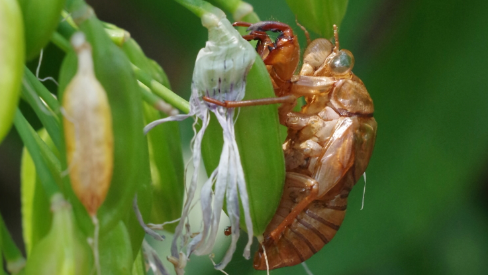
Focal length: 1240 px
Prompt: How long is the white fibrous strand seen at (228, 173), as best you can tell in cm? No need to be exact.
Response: approx. 3 centimeters

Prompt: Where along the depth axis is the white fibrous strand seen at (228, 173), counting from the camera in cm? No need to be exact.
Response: approx. 14 centimeters

